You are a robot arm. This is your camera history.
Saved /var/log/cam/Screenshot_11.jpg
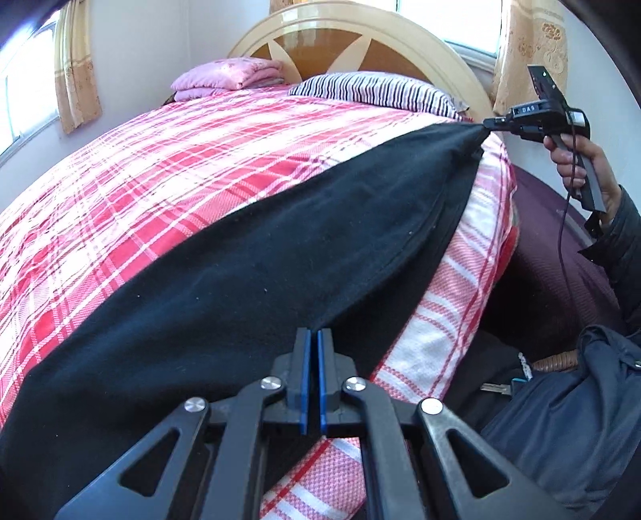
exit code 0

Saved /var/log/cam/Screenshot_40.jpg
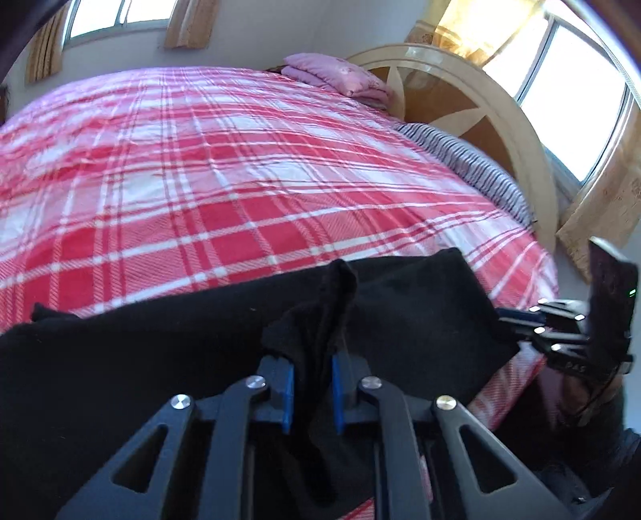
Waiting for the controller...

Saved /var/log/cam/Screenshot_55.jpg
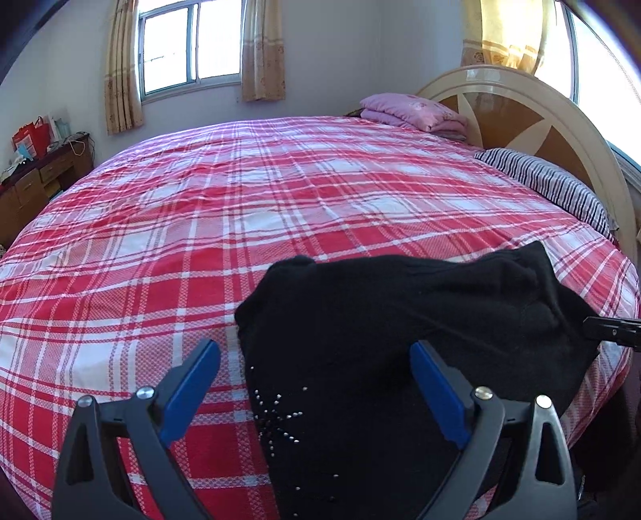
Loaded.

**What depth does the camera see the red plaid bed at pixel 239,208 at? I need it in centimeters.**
About 29.4 cm

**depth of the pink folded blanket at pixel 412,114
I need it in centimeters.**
About 96.1 cm

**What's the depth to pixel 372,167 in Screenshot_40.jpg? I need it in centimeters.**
About 38.3 cm

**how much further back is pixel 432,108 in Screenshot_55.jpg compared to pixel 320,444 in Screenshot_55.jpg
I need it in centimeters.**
About 84.3 cm

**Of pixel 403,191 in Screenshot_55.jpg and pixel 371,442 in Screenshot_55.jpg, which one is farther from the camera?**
Pixel 403,191 in Screenshot_55.jpg

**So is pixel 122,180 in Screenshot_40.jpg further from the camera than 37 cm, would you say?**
No

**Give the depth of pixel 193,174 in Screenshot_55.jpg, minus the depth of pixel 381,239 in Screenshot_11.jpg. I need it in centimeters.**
21.0 cm

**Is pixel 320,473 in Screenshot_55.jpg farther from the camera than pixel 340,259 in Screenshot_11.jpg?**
No

